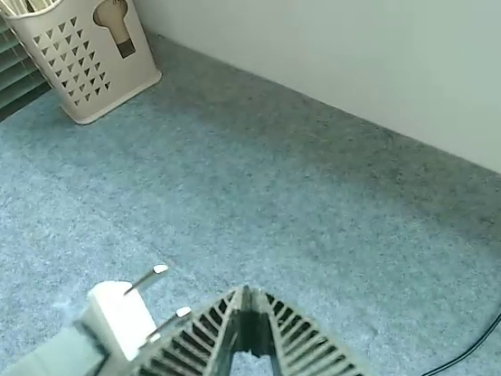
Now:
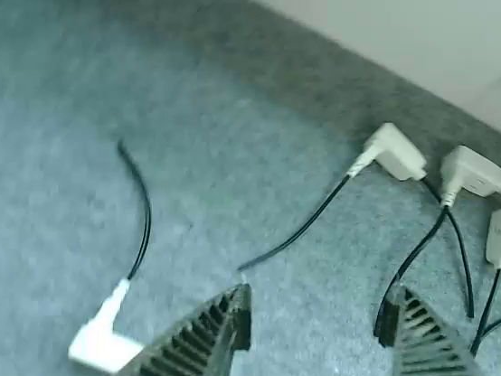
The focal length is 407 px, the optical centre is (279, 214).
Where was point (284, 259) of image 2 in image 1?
[465, 370]
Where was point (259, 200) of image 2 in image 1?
[436, 311]
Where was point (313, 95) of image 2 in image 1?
[477, 217]
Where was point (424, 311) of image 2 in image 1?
on the gripper
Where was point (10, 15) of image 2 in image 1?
[234, 167]
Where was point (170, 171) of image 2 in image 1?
[354, 282]
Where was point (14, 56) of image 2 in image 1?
[237, 196]
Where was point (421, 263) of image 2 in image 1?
out of view
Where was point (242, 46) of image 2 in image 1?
[408, 180]
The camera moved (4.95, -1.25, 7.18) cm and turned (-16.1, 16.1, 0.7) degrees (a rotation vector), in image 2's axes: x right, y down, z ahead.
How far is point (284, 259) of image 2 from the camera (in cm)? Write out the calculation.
In image 1: (465, 370)
Lens distortion: small
Without the rotation = (465, 370) rotated by (16.1, -16.1, -0.7) degrees = (333, 240)
Disparity in x = 333 - 284 = 49 px
Pixels from centre = 333 - 279 = 54 px
Depth = (focal length * move right - pixels from centre * move ahead) / disparity = (407 * 4.95 - 54 * 7.18) / 49 = (2014.65 - 387.72) / 49 = 1626.93 / 49 = 33.2 cm
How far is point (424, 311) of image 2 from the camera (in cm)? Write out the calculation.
In image 1: it moves with the camera, so can't triangulate
Estimated depth ≈ 11.0 cm
